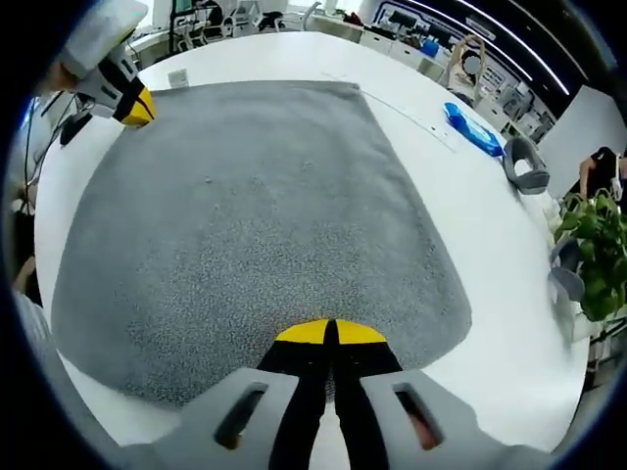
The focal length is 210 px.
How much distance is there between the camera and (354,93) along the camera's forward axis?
265 mm

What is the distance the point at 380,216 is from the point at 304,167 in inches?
2.96

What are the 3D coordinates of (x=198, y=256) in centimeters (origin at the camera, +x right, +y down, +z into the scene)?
(-8.1, 1.8, 11.5)

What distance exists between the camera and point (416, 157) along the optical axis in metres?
0.24

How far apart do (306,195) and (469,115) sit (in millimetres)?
731

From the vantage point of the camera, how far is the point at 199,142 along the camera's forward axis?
0.16 m

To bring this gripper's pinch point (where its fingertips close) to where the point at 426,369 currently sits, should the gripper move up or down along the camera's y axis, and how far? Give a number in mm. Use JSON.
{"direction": "down", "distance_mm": 53}

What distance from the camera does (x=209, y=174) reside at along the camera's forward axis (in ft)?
0.47

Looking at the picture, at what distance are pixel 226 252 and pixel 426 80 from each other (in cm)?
85.8

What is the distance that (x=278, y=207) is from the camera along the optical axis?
0.482ft

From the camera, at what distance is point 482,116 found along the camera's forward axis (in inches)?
61.37

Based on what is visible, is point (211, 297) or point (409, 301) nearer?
point (211, 297)

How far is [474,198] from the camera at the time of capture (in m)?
0.24

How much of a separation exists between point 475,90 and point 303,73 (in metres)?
2.12

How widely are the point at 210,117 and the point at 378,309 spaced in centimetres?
24.5

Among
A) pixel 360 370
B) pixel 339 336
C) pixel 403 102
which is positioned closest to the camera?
pixel 360 370

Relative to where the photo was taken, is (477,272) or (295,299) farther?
(477,272)

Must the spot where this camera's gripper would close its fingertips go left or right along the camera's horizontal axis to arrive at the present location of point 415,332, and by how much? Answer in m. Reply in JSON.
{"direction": "right", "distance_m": 0.053}

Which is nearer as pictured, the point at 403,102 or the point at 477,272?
the point at 477,272

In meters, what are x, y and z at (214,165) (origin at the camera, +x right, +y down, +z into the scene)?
(-0.092, -0.052, 0.149)

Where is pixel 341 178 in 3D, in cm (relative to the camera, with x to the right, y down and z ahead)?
(1.4, -4.3, 17.3)

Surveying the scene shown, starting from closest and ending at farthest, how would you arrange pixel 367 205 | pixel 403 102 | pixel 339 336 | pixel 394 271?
pixel 339 336 < pixel 394 271 < pixel 367 205 < pixel 403 102

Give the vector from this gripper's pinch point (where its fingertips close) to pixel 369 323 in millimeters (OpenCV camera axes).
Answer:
(17, 5, -8)

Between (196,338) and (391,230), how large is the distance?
15.8 cm

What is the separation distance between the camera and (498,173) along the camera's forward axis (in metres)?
0.33

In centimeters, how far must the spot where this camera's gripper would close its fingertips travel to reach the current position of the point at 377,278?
3.4

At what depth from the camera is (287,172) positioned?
0.16 m
